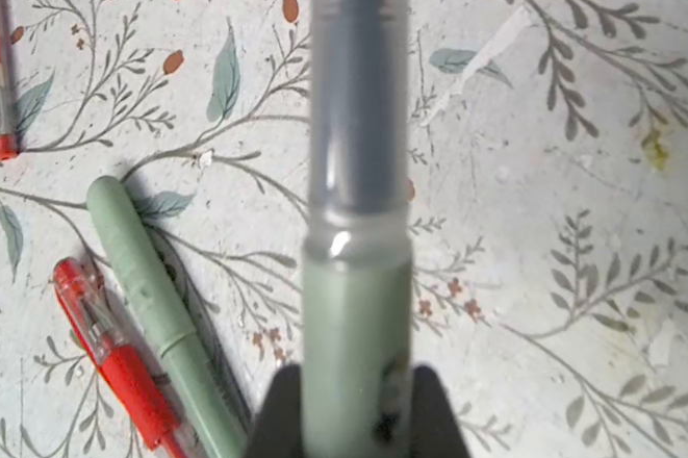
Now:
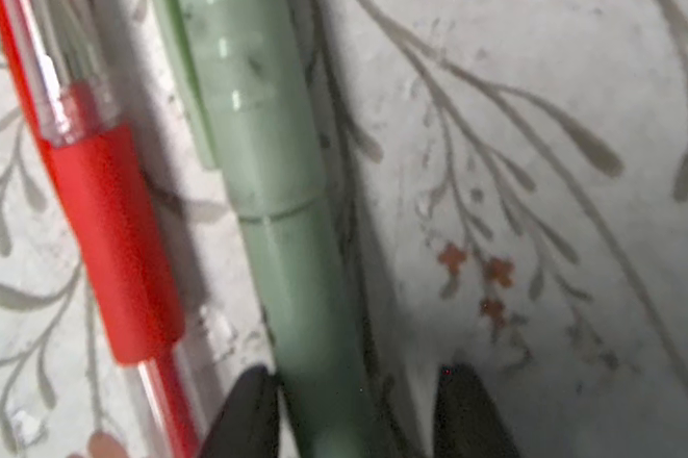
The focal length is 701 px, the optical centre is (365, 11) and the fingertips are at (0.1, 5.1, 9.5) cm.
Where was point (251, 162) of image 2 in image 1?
[158, 328]
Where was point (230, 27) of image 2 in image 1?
[132, 282]
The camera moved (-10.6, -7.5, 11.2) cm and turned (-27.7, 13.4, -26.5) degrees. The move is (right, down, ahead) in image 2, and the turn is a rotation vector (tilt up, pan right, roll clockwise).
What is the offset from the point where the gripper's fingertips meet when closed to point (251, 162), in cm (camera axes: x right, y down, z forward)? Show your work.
In image 1: (158, 328)
Lens distortion: small, but non-square pixels can throw off triangulation
Estimated depth: about 8.4 cm
Right of the camera = (x - centre x) * depth / focal length = (251 - 365) * 8.4 / 701 = -1.4 cm
Down from the camera = (y - centre y) * depth / focal length = (162 - 11) * 8.4 / 701 = 1.8 cm
Offset = (right, down, depth) - fingertips = (-1.4, 1.8, 8.4) - (0.1, 5.1, 9.5) = (-1.5, -3.3, -1.1) cm
Between the fingers? no
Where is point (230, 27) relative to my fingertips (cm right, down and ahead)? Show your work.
In image 1: (132, 282)
Lens distortion: small
Corrected for the turn = (132, 282) rotated by (27.7, -13.4, 26.5) degrees = (-85, -233)
Shift in x = -85 - 230 = -315 px
Pixels from centre = -85 - 365 = -450 px
Depth = (focal length * move right - pixels from centre * move ahead) / shift = (701 * (-10.6) - (-450) * 11.2) / (-315) = (-7430.6 - (-5040)) / (-315) = -2390.6 / (-315) = 7.6 cm
Right of the camera = (x - centre x) * depth / focal length = (230 - 365) * 7.6 / 701 = -1.5 cm
Down from the camera = (y - centre y) * depth / focal length = (27 - 11) * 7.6 / 701 = 0.2 cm
Offset = (right, down, depth) - fingertips = (-1.5, 0.2, 7.6) - (0.1, 5.1, 9.5) = (-1.6, -4.9, -1.9) cm
Between the fingers? no
